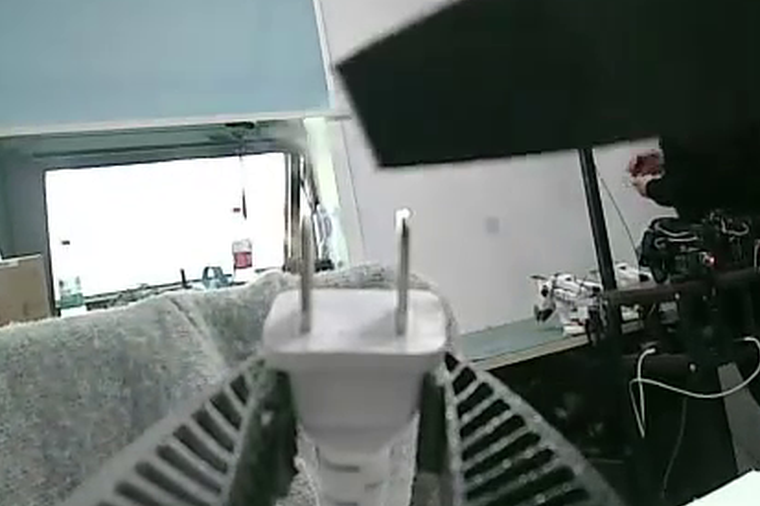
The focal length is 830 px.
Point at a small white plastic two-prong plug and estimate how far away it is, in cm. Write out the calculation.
Pixel: (357, 350)
Edges: (263, 333), (420, 392)
Size in the image = √((420 - 263)² + (392 - 333)²) = 168 px
Physical size ≈ 2.4 cm
Depth = focal length × physical size / size in the image = 830 × 2.4 / 168 = 11.9 cm
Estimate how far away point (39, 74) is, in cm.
162.6
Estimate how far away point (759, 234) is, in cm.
181.8
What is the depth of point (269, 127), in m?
1.992
